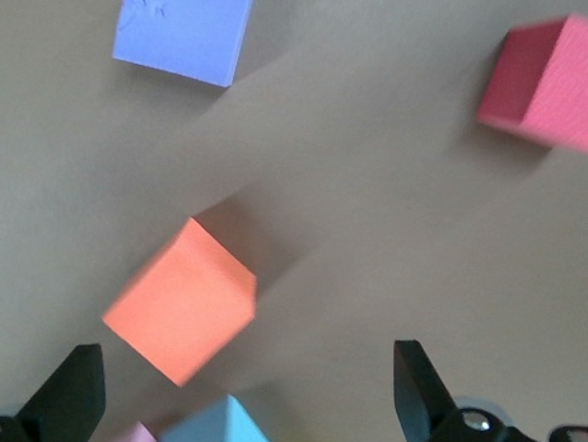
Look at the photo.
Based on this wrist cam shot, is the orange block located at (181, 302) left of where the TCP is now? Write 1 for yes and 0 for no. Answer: 1
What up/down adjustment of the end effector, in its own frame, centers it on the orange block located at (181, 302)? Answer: down: 2.7 centimetres
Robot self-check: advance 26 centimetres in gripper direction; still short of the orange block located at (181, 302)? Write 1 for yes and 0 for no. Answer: 0
